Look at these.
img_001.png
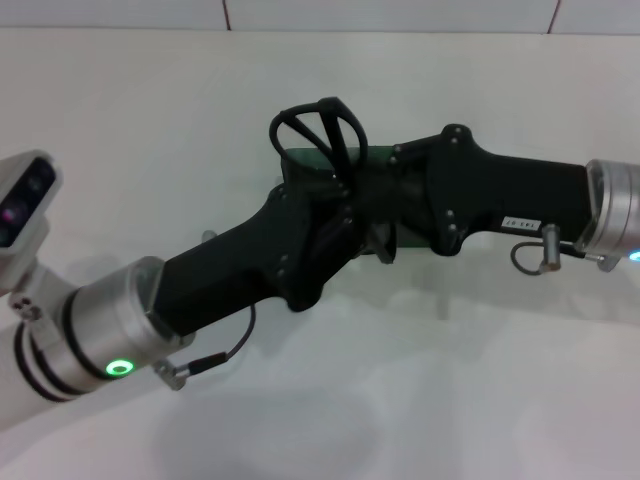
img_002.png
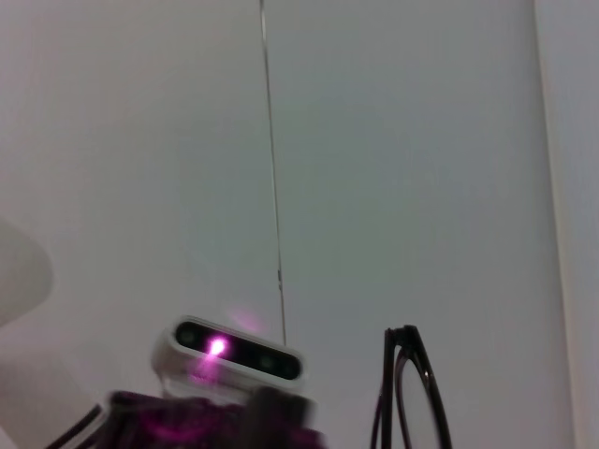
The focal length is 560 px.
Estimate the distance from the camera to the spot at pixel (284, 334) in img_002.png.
0.748 meters

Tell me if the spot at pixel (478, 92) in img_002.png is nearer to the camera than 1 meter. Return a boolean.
True

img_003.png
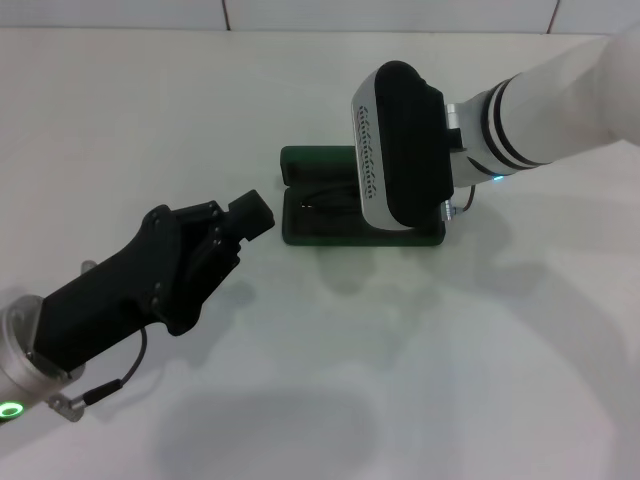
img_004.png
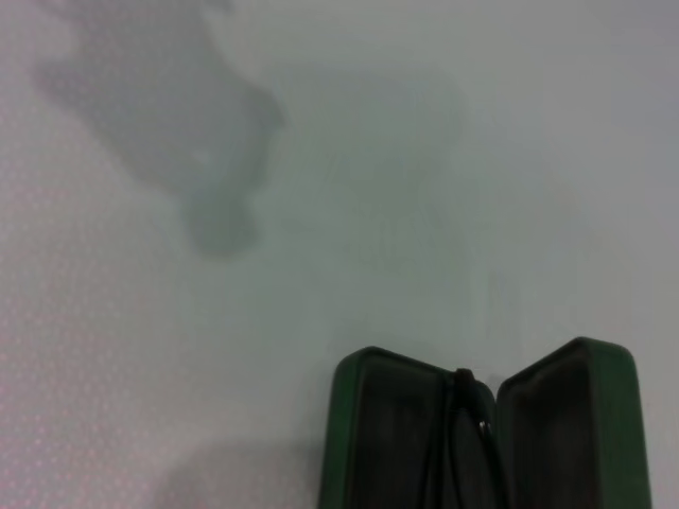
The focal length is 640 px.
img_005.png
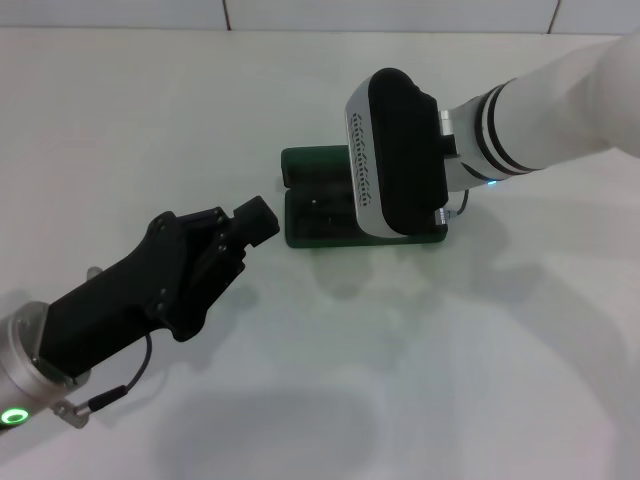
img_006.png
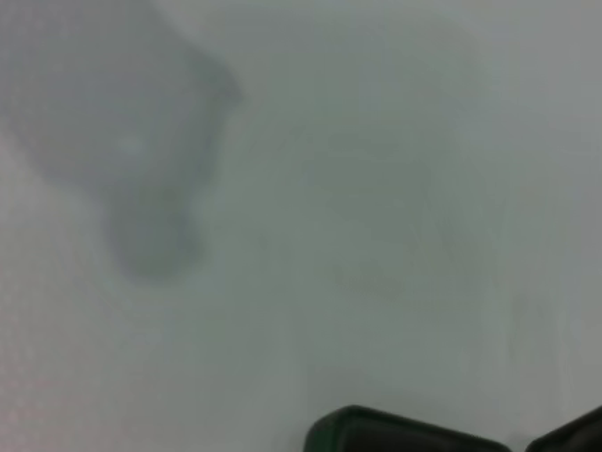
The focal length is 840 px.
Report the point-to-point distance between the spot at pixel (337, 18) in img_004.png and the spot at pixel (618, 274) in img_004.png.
0.189 meters

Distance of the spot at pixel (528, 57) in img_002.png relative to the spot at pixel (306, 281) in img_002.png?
0.428 meters

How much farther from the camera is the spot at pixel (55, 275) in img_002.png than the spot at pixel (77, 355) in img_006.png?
0.520 meters

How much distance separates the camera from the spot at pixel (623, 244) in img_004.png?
0.342 meters

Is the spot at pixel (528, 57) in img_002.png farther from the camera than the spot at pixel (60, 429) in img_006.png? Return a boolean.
True

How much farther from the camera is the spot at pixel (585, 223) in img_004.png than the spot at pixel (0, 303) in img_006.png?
0.138 meters

